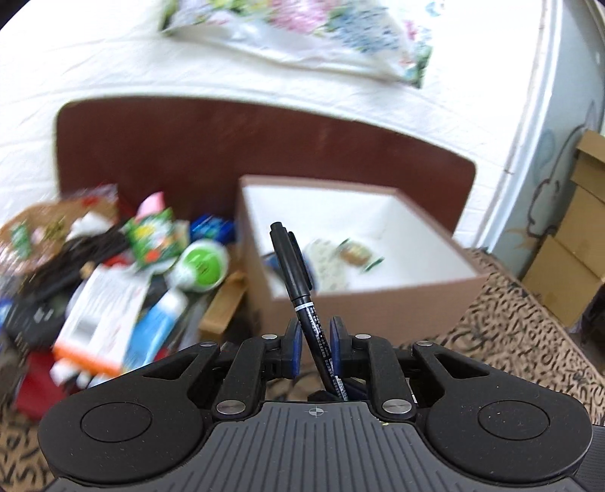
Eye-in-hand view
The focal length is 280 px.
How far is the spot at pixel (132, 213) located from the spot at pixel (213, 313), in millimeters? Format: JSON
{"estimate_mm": 232}
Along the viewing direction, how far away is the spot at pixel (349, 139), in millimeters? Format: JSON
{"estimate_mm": 449}
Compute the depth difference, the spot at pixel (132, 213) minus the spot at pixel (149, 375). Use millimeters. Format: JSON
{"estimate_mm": 311}
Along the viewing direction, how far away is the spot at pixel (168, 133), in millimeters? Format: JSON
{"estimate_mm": 347}
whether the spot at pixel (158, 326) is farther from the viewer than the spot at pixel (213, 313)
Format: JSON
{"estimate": false}
